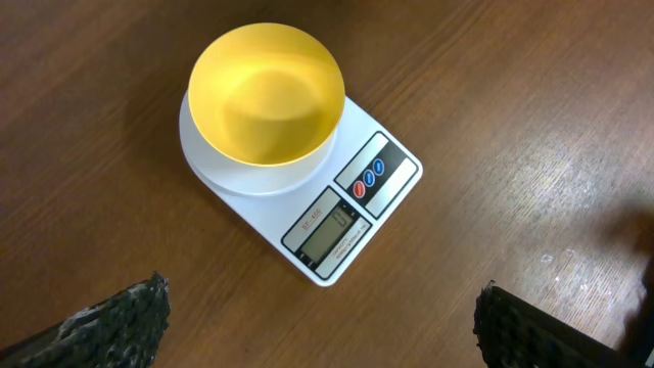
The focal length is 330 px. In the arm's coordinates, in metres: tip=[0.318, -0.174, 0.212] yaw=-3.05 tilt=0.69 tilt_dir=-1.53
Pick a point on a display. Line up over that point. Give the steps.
Display: at (334, 225)
Going straight down, the gripper lands at: (316, 274)
Offset right in the picture: about 0.015 m
Offset up in the picture: about 0.044 m
Picture right, in the arm's axes = (cos(yaw), sin(yaw)) = (cos(-3.05), sin(-3.05)) = (-0.996, -0.091)
Picture up, in the arm's axes = (-sin(yaw), cos(yaw)) = (0.091, -0.996)
Move = offset right * picture right + offset up * picture up = 0.015 * (-0.996, -0.091) + 0.044 * (0.091, -0.996) = (-0.011, -0.045) m
Goal = tip + move = (0.318, -0.174) + (-0.011, -0.045) = (0.307, -0.219) m
Length of the move = sqrt((-0.011)^2 + (-0.045)^2) = 0.046 m
Lined up to begin with (within 0.02 m)? 0.046 >= 0.02, so no
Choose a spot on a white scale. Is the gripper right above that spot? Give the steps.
White scale: at (317, 203)
Going straight down, the gripper lands at: (316, 274)
Offset right in the picture: about -0.001 m
Offset up in the picture: about 0.062 m
Picture right, in the arm's axes = (cos(yaw), sin(yaw)) = (cos(-3.05), sin(-3.05)) = (-0.996, -0.091)
Picture up, in the arm's axes = (-sin(yaw), cos(yaw)) = (0.091, -0.996)
Move = offset right * picture right + offset up * picture up = -0.001 * (-0.996, -0.091) + 0.062 * (0.091, -0.996) = (0.007, -0.062) m
Goal = tip + move = (0.318, -0.174) + (0.007, -0.062) = (0.325, -0.236) m
Length of the move = sqrt(0.007^2 + (-0.062)^2) = 0.062 m
Lined up (within 0.02 m)? 0.062 >= 0.02, so no
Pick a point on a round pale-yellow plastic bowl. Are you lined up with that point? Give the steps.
Round pale-yellow plastic bowl: at (267, 86)
Going straight down, the gripper lands at: (316, 274)
Offset right in the picture: about -0.048 m
Offset up in the picture: about 0.165 m
Picture right, in the arm's axes = (cos(yaw), sin(yaw)) = (cos(-3.05), sin(-3.05)) = (-0.996, -0.091)
Picture up, in the arm's axes = (-sin(yaw), cos(yaw)) = (0.091, -0.996)
Move = offset right * picture right + offset up * picture up = -0.048 * (-0.996, -0.091) + 0.165 * (0.091, -0.996) = (0.063, -0.160) m
Goal = tip + move = (0.318, -0.174) + (0.063, -0.160) = (0.381, -0.334) m
Length of the move = sqrt(0.063^2 + (-0.160)^2) = 0.172 m
Lined up (within 0.02 m)? 0.172 >= 0.02, so no
